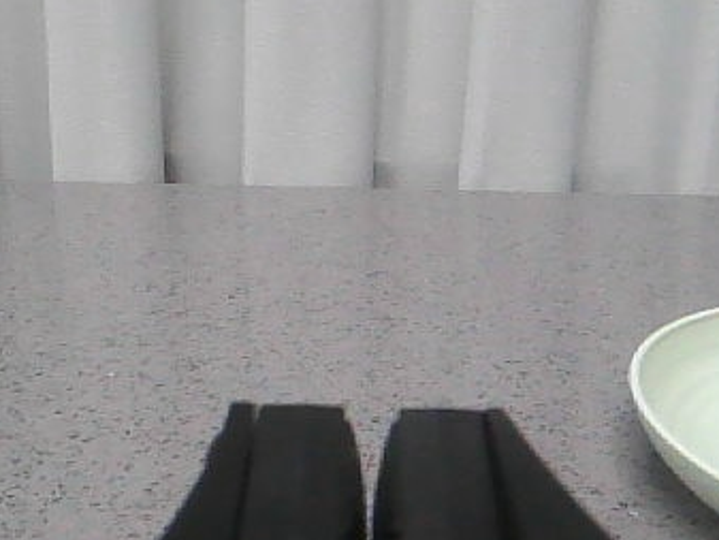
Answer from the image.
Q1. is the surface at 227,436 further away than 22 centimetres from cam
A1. No

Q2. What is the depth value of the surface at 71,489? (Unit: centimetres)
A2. 33.7 centimetres

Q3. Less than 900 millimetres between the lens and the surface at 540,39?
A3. Yes

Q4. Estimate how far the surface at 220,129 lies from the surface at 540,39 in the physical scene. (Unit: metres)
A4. 0.230 metres

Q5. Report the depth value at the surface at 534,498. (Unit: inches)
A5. 3.7 inches

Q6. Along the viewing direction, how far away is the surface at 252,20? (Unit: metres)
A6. 0.681 metres

